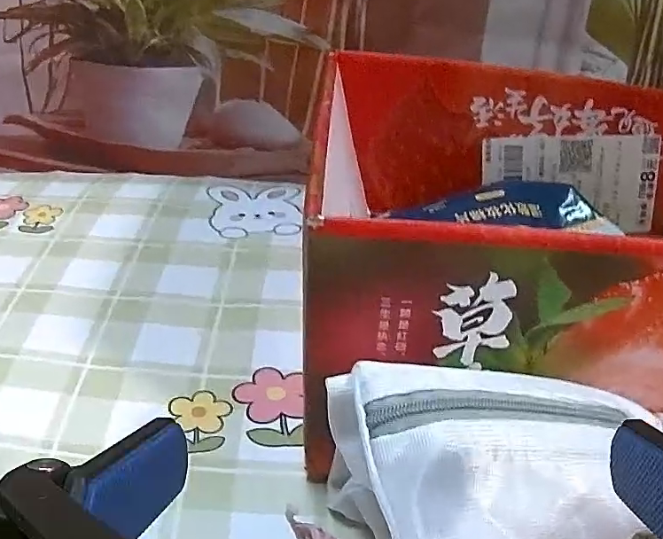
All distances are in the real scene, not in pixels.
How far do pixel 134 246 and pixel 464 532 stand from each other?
32.5 centimetres

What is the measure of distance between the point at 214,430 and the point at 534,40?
17.68 inches

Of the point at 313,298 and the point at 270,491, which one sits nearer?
the point at 313,298

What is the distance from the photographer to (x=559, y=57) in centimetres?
56.0

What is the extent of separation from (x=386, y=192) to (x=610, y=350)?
0.235 m

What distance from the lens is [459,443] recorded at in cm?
18.1

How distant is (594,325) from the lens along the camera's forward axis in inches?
8.93

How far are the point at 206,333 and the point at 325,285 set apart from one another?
15.6 centimetres

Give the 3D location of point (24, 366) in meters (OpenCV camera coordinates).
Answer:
(-0.165, 0.051, 0.325)

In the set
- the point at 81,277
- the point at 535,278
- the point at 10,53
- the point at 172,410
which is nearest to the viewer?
the point at 535,278

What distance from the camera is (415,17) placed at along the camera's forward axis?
557 mm

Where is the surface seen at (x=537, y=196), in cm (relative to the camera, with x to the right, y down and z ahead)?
(12.7, -4.5, 39.3)

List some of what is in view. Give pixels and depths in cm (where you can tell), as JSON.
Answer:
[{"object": "white mesh zip bag", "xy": [498, 486]}, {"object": "red strawberry box", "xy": [622, 326], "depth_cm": 22.6}, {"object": "blue packet", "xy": [498, 211]}, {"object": "tablecloth", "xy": [55, 308], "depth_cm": 36.9}]

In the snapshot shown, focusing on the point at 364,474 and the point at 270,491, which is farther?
the point at 270,491

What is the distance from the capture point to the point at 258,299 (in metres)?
0.389

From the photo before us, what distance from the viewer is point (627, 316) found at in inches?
8.80

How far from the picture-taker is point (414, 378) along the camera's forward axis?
198 millimetres

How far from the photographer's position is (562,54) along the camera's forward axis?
0.559 metres
